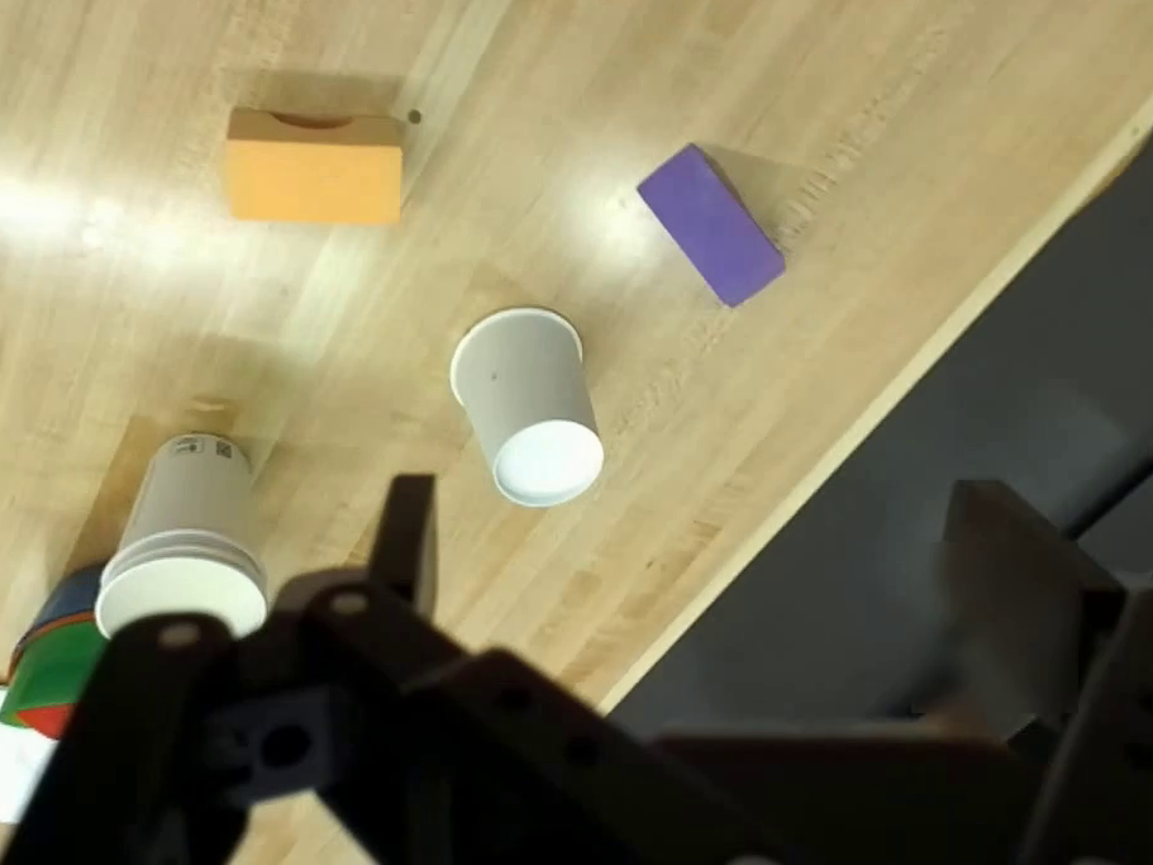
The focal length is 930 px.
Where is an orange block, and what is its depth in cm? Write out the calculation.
Position in the image: (310, 166)
Endpoints: (225, 163), (402, 171)
Size in pixels = √((402 - 225)² + (171 - 163)²) = 177 px
Actual size ≈ 7.7 cm
Distance from the camera = focal length · actual size / size in pixels = 930 · 7.7 / 177 = 40.5 cm
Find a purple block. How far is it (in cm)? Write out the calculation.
Position in the image: (687, 195)
Endpoints: (663, 164), (759, 289)
Size in pixels = √((759 - 663)² + (289 - 164)²) = 158 px
Actual size ≈ 8.7 cm
Distance from the camera = focal length · actual size / size in pixels = 930 · 8.7 / 158 = 51.2 cm
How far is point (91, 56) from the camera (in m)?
0.397
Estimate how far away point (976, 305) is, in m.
0.596
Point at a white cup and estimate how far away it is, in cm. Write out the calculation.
Position in the image: (518, 381)
Endpoints: (505, 309), (545, 505)
Size in pixels = √((545 - 505)² + (505 - 309)²) = 200 px
Actual size ≈ 11.2 cm
Distance from the camera = focal length · actual size / size in pixels = 930 · 11.2 / 200 = 52.1 cm
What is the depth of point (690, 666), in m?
2.383
